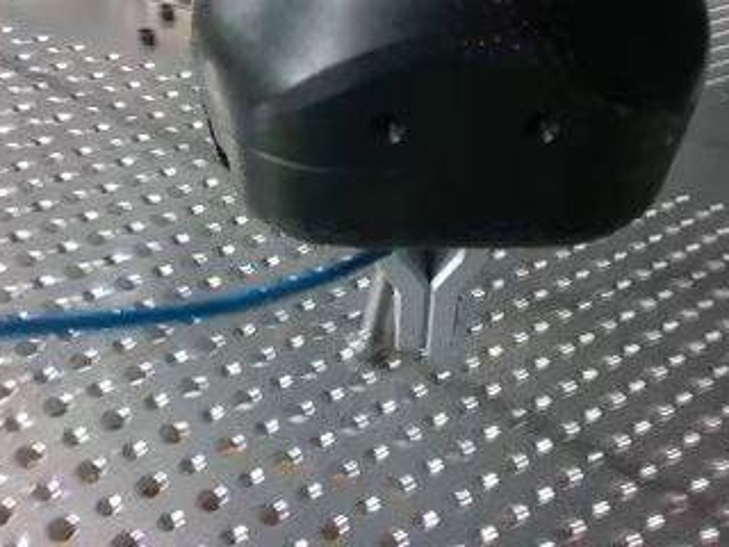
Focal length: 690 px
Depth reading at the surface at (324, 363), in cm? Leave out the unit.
26.7
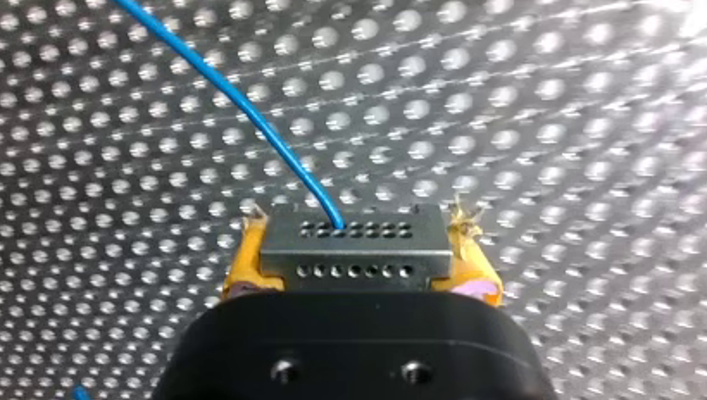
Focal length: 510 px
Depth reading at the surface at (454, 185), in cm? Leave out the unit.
26.0
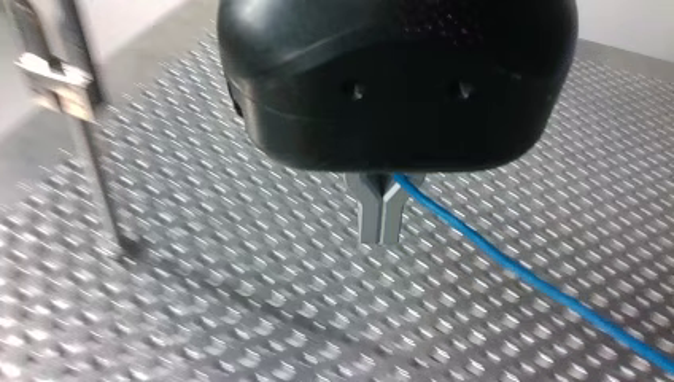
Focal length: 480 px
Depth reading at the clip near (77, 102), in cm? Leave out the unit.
21.8
